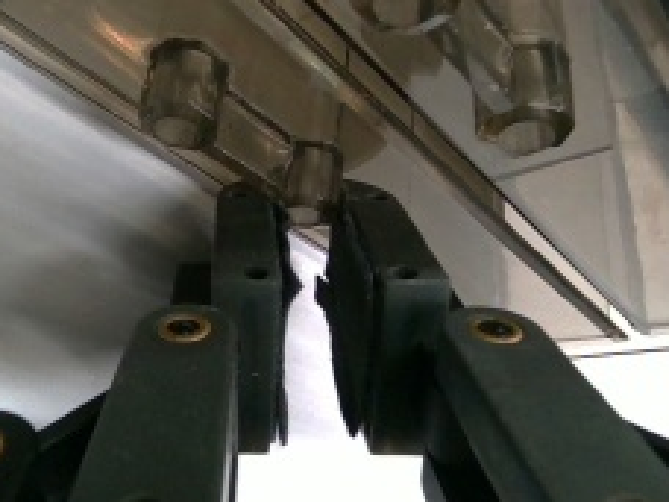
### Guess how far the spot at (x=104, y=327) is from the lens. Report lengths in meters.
0.083 m

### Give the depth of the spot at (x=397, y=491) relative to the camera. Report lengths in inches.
4.9 in

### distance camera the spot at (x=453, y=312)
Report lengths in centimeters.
7.7 cm

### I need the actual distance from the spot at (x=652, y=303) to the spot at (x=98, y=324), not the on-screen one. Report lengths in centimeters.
11.4 cm

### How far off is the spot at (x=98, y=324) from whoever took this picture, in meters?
0.083 m

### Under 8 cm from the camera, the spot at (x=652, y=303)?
No

